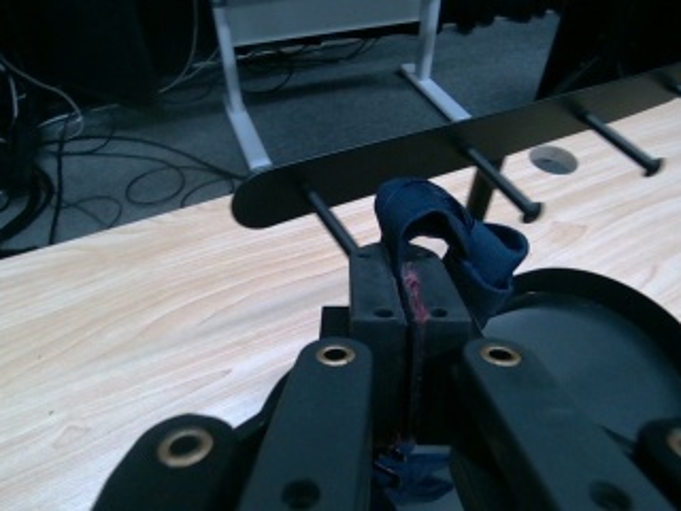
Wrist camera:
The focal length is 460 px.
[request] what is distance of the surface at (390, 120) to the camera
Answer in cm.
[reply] It's roughly 161.2 centimeters from the lens.
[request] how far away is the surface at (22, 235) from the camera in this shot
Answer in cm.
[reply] Roughly 124.1 centimeters from the viewpoint.
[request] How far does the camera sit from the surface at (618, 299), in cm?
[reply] About 33.5 centimeters from the camera.
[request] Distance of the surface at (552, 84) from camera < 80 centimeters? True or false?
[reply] False
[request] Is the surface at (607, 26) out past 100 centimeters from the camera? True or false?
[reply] True
